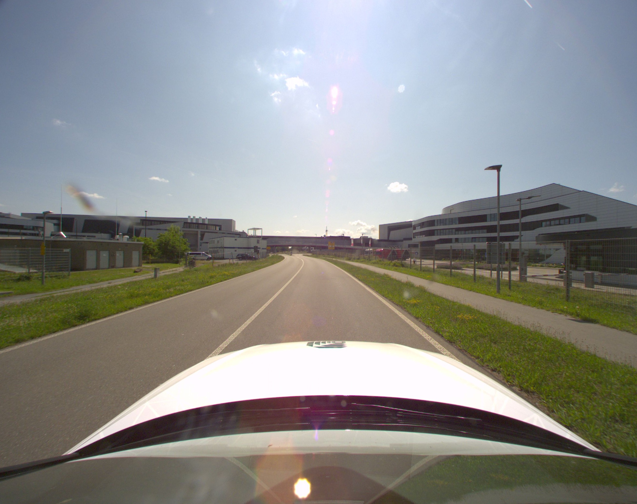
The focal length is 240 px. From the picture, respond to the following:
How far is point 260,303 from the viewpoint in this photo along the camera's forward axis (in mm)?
7227

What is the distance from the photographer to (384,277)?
1384 cm

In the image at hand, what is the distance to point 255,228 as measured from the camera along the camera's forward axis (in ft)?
218

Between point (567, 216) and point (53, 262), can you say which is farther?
point (567, 216)

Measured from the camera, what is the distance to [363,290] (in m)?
9.45

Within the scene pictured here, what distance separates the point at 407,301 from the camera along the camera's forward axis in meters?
6.85

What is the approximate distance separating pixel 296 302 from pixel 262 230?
207 feet

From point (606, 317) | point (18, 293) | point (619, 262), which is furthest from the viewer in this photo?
point (18, 293)

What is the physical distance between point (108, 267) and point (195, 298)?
28.7m

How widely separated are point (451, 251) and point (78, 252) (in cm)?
3562

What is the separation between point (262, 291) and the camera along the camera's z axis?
9.38m

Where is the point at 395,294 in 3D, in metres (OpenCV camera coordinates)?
(2.47, 1.48, 8.19)

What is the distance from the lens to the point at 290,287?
10457 mm

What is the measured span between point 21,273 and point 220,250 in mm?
44990

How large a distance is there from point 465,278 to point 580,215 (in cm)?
7509

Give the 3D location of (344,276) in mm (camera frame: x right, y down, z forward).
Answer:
(1310, 1554, 14557)

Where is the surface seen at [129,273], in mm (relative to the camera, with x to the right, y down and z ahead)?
(-20691, 2442, 25461)

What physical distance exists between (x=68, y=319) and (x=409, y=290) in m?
10.1

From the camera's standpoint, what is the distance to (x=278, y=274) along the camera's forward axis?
54.4 ft

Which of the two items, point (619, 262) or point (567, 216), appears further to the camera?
point (567, 216)

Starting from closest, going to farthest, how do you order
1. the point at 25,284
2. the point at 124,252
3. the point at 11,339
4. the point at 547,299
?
the point at 11,339 → the point at 547,299 → the point at 25,284 → the point at 124,252

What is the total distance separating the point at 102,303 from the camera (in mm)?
5946

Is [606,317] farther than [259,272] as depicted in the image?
No
